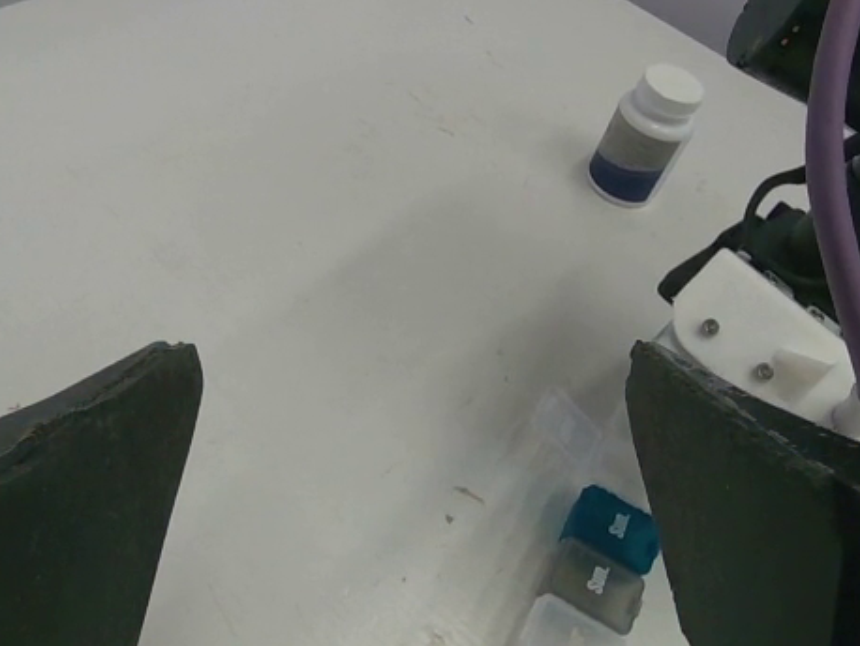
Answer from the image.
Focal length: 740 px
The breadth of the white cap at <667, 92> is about 0.037 m.
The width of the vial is 0.046 m.
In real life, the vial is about 0.094 m long.
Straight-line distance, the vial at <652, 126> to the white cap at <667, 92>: 0.022 m.
